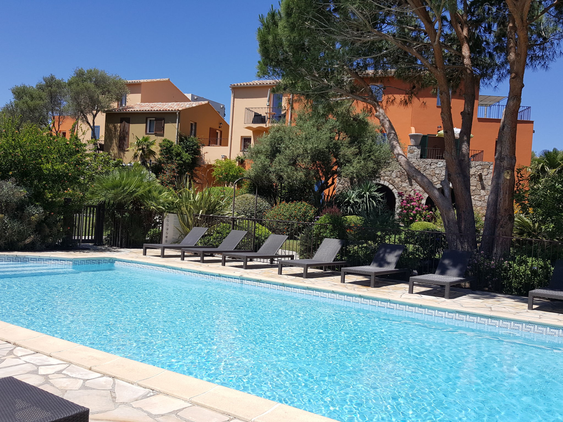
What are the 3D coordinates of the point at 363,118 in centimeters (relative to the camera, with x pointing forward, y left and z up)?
(1377, -253, 284)

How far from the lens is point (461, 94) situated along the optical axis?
42.2 feet

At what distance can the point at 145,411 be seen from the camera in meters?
2.99

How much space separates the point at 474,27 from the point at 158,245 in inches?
404

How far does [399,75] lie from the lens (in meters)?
12.2

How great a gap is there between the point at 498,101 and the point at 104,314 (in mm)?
30036

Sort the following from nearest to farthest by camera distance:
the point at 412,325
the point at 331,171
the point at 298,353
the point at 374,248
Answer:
the point at 298,353 → the point at 412,325 → the point at 374,248 → the point at 331,171

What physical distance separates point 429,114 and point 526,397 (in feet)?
77.5

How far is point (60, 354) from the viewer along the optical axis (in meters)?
4.05

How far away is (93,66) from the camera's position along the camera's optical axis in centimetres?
3625

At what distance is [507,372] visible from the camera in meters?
5.11

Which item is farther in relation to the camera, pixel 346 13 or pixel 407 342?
pixel 346 13

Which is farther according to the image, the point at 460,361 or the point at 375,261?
the point at 375,261

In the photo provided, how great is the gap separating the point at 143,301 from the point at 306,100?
22.8 ft

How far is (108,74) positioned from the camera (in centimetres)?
3634

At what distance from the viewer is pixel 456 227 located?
1053 cm

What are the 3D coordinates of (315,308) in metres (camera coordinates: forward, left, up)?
(7.93, -0.60, -1.73)

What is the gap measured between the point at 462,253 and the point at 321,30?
592 centimetres

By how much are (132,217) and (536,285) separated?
11.6 metres

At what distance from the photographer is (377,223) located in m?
12.1

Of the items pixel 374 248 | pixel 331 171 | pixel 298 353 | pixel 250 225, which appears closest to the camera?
pixel 298 353

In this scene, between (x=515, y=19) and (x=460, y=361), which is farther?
(x=515, y=19)

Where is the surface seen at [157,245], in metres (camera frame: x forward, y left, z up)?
(12.68, 3.51, -0.98)
